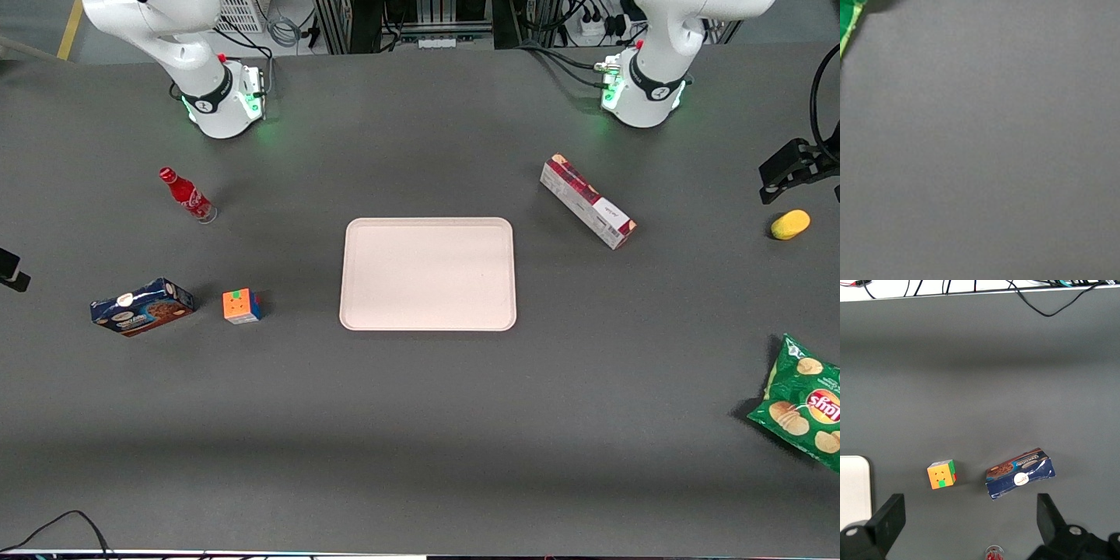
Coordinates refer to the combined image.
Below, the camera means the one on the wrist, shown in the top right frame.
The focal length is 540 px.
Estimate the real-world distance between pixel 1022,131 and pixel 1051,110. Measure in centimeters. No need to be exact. About 4 centimeters
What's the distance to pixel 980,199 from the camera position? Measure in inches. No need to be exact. About 24 inches
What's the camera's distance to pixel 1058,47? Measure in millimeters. About 595 millimeters
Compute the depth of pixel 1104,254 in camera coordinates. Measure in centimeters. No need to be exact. About 60 centimeters
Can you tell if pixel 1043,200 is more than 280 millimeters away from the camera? Yes
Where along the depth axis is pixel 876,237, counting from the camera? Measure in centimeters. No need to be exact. About 62 centimeters
